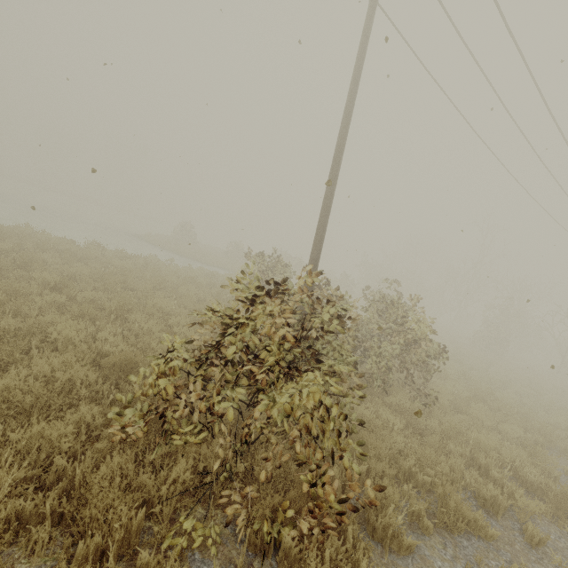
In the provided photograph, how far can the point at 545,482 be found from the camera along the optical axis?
18.3 feet

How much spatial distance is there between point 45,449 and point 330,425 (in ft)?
10.7

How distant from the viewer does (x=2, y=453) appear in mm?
2877

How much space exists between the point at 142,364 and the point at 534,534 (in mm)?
6880

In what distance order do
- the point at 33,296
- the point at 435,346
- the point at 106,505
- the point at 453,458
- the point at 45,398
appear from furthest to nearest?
the point at 435,346, the point at 33,296, the point at 453,458, the point at 45,398, the point at 106,505

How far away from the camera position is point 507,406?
837 centimetres

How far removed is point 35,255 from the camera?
9.13 meters

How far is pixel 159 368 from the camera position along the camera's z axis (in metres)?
3.38

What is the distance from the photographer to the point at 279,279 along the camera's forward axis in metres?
11.2

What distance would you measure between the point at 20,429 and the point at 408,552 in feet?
15.9

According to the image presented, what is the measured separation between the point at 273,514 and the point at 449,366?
12.6 metres

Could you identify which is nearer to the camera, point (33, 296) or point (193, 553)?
point (193, 553)

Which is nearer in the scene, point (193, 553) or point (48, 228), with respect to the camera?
point (193, 553)

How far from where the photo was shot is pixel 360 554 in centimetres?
292

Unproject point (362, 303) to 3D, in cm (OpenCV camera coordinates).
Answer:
(799, 203, 2888)

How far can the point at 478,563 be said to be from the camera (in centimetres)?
366

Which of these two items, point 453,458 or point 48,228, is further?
point 48,228

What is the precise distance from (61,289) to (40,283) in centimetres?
47

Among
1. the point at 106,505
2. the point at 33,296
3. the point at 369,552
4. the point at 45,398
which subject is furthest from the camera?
the point at 33,296
